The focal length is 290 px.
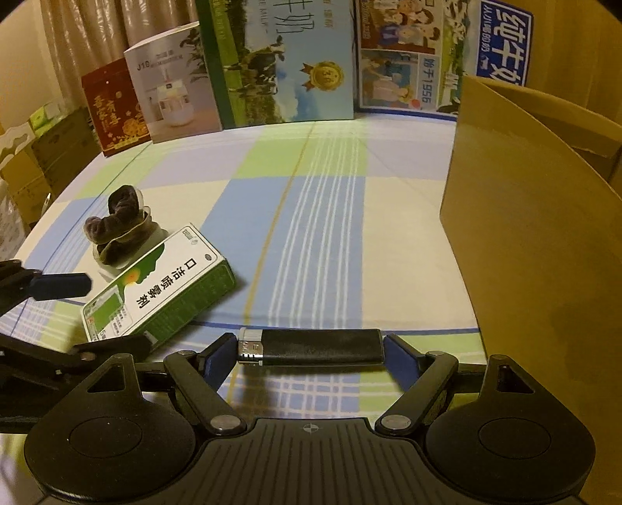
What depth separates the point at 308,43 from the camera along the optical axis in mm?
294

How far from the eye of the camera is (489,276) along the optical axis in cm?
14.8

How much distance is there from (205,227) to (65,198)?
1.083ft

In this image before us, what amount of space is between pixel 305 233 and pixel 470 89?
0.165m

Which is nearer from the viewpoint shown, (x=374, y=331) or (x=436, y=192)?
(x=374, y=331)

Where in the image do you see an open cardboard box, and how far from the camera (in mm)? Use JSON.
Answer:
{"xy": [544, 233], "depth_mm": 92}

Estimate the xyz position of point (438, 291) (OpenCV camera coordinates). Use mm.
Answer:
(88, 16, 187)

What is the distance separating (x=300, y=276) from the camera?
8.13 inches

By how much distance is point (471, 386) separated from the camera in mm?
82

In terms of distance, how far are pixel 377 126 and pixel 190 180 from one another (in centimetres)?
25.7

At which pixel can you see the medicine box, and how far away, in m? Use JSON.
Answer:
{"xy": [155, 288], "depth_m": 0.170}

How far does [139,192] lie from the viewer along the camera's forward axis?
0.204 metres

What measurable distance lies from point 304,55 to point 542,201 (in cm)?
35.0

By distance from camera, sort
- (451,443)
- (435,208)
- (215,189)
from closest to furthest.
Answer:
(451,443), (435,208), (215,189)

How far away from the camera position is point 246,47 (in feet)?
0.974

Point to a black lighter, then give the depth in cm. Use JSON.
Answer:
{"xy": [311, 346], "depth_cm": 14.1}

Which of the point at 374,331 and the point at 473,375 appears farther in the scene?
the point at 374,331

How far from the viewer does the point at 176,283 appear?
17.1 centimetres

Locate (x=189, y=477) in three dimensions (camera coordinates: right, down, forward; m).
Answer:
(-0.021, 0.037, 0.039)

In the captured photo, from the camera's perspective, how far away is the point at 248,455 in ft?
0.154
